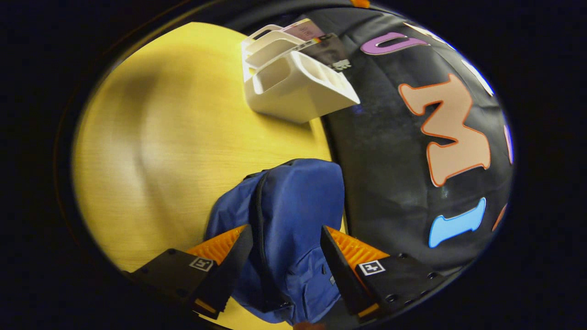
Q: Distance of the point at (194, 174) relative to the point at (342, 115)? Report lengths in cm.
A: Around 51.0 cm.
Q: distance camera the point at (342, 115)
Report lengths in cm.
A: About 48.8 cm.
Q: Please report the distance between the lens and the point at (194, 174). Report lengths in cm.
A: Estimated at 15.6 cm.
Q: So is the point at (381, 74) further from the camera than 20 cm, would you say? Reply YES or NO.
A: YES
